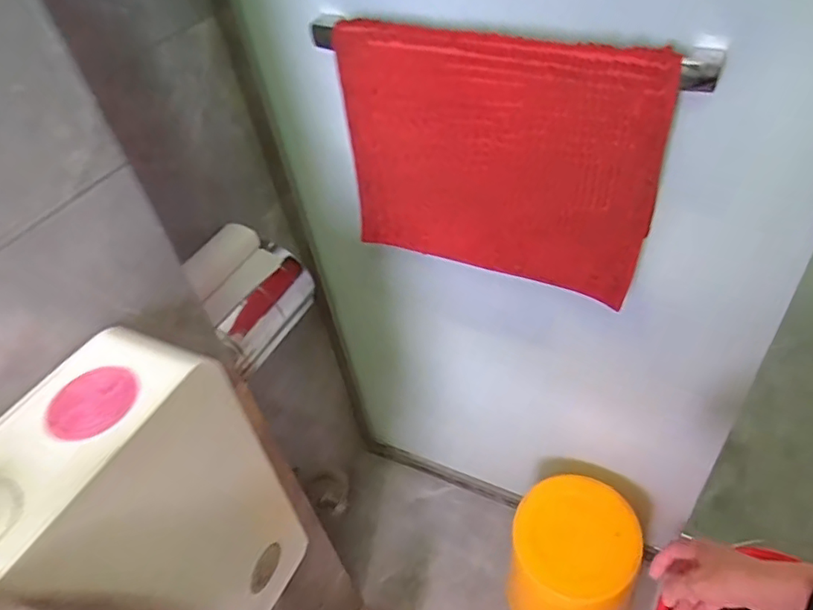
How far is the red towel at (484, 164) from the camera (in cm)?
70.4
